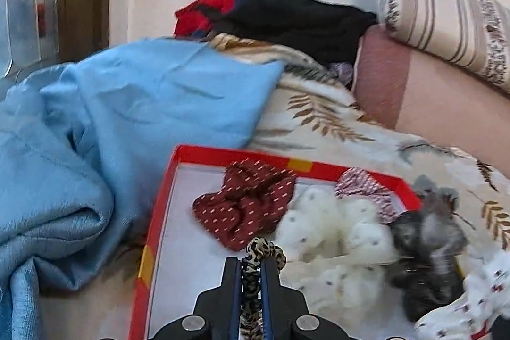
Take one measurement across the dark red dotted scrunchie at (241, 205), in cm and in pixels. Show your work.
Actual size: about 8.0 cm
Edge pixels: (213, 236), (279, 167)
Size in pixels = sqrt((279 - 213)^2 + (236 - 167)^2) = 95 px
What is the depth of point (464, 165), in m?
0.470
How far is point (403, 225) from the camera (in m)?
0.211
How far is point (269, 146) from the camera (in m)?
0.371
